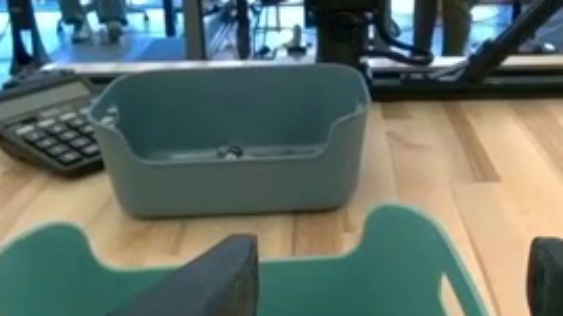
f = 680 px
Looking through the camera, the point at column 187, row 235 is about 466 mm away.
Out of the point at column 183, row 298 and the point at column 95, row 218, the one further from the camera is the point at column 95, row 218.
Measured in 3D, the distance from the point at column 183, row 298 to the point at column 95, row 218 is 432 mm.
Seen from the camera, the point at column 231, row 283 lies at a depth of 87 mm.
